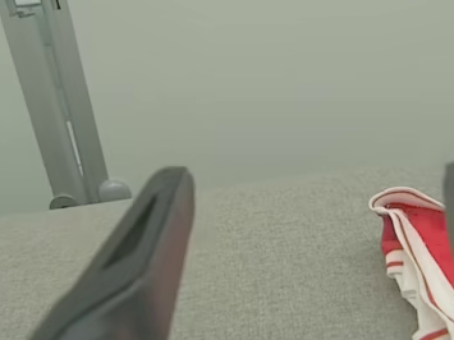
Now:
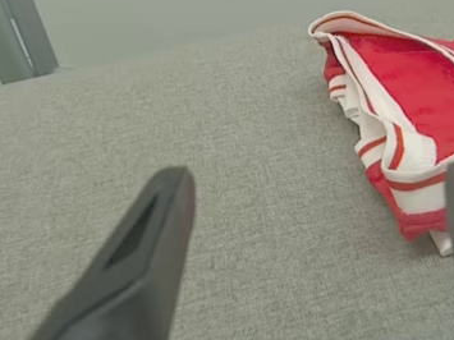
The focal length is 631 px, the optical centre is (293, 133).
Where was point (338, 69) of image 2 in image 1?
[395, 244]
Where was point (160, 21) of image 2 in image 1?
[209, 145]
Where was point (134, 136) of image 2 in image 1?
[191, 291]
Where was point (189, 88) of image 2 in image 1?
[245, 242]
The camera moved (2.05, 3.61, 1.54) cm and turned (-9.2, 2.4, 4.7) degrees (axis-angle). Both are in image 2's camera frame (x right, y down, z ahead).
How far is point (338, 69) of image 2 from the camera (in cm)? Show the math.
In image 1: (395, 244)
Lens distortion: small
Without the rotation = (395, 244) rotated by (9.2, -2.4, -4.7) degrees = (371, 134)
Shift in y = 134 - 69 = 65 px
Pixels from centre = 134 - 133 = 1 px
Depth = (focal length × move down - pixels from centre × move ahead) / shift = (631 × 3.61 - 1 × 1.54) / 65 = (2277.91 - 1.54) / 65 = 2276.37 / 65 = 35.0 cm
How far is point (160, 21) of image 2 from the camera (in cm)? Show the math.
In image 1: (209, 145)
Lens distortion: small
Without the rotation = (209, 145) rotated by (9.2, -2.4, -4.7) degrees = (178, 51)
Shift in y = 51 - 21 = 30 px
Pixels from centre = 51 - 133 = -82 px
Depth = (focal length × move down - pixels from centre × move ahead) / shift = (631 × 3.61 - (-82) × 1.54) / 30 = (2277.91 - (-126.28)) / 30 = 2404.19 / 30 = 80.1 cm
